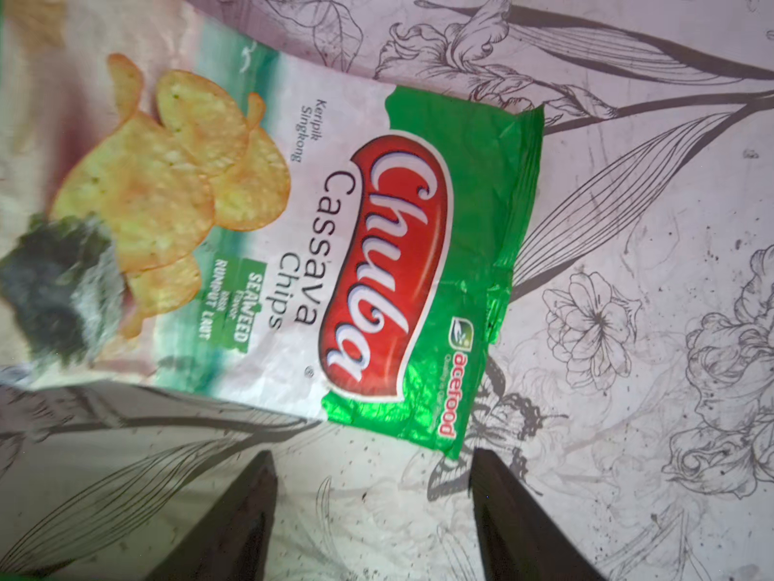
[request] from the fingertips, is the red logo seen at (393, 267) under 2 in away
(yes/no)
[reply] no
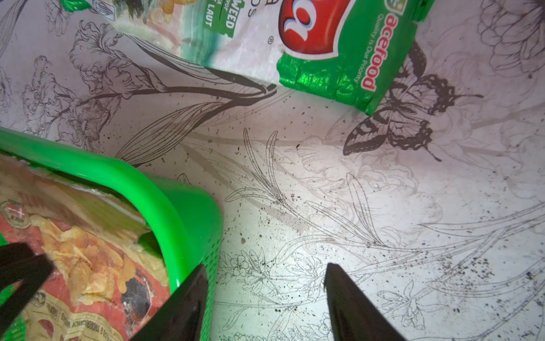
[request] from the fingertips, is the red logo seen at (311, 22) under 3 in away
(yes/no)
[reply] no
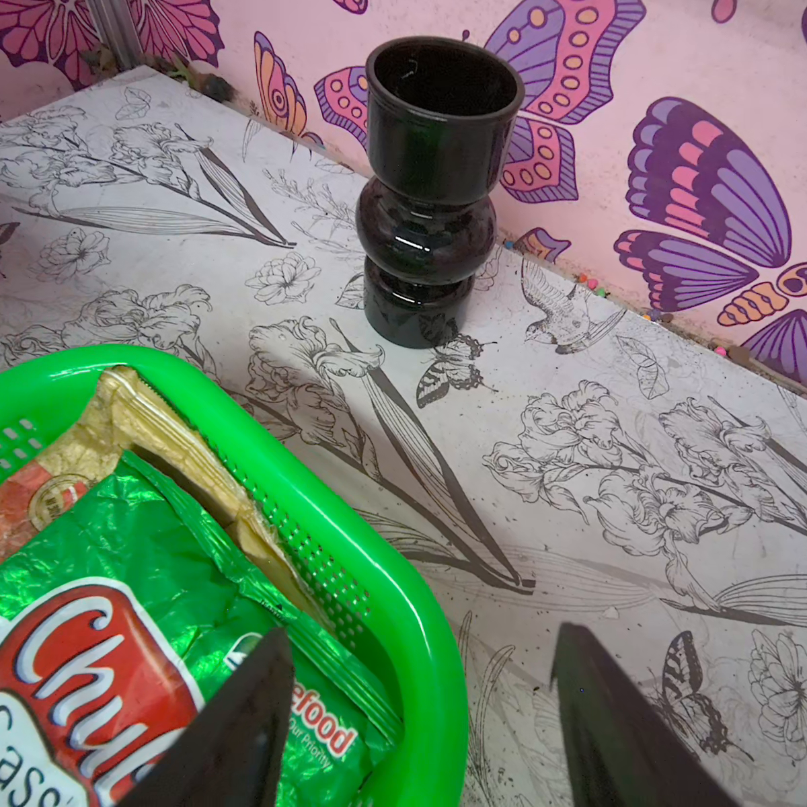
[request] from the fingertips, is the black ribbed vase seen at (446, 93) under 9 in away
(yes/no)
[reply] no
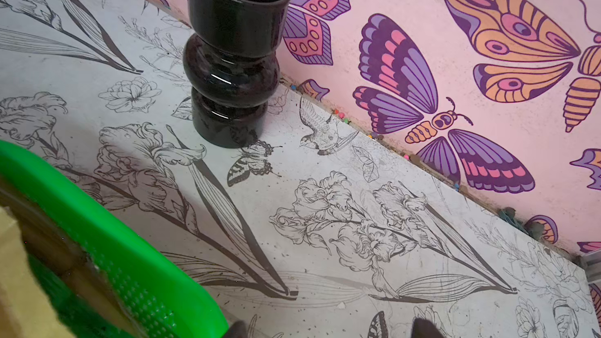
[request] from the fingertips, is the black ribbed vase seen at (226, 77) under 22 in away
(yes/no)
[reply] yes
